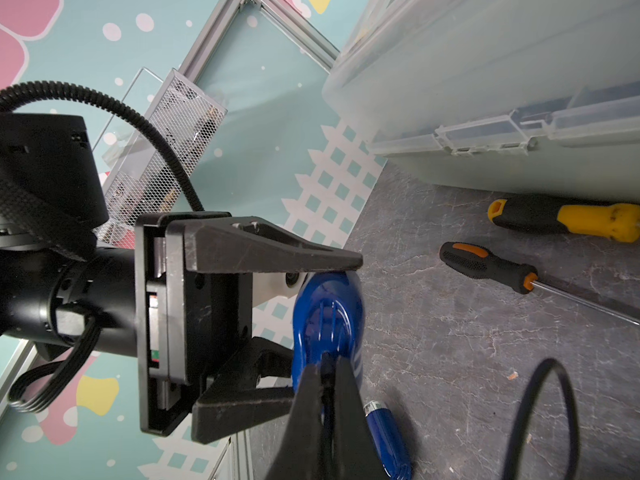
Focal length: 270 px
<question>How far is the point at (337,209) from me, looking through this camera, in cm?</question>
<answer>66.3</answer>
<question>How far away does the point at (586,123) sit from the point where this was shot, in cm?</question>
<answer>14.7</answer>
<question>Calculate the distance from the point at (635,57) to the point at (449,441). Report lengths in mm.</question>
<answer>275</answer>
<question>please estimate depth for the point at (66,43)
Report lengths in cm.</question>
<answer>46.7</answer>
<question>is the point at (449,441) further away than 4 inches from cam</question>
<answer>yes</answer>
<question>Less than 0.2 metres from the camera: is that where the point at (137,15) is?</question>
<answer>no</answer>
